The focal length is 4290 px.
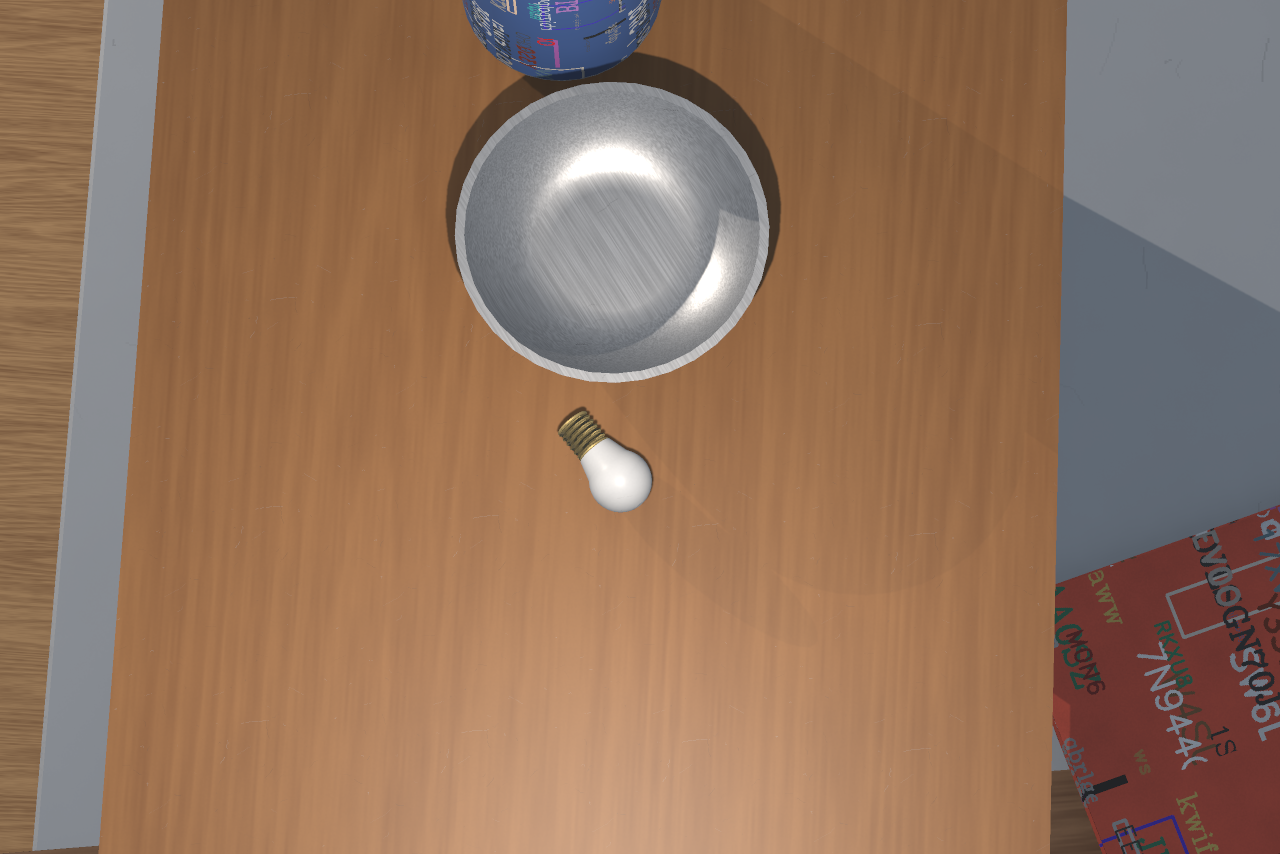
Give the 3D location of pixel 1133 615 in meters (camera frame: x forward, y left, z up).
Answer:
(1.756, -0.202, -0.077)

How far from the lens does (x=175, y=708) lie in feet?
4.442

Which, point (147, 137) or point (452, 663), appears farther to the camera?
point (147, 137)

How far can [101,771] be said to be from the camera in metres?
1.755

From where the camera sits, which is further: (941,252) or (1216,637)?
(1216,637)

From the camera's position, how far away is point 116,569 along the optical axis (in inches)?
69.94

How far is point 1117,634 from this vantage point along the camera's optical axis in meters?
1.754

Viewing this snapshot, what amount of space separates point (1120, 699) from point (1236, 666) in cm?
5.0

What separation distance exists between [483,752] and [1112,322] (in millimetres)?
534

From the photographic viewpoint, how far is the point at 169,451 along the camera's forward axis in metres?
1.375

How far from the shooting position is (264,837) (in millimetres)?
1343

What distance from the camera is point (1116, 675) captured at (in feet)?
5.741

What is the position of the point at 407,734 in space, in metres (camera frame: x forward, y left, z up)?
(1.351, 0.073, -0.097)

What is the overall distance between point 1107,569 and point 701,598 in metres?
0.435

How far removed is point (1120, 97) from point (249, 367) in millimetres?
565

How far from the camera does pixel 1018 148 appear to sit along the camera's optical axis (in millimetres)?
1398

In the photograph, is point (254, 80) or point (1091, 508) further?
point (1091, 508)
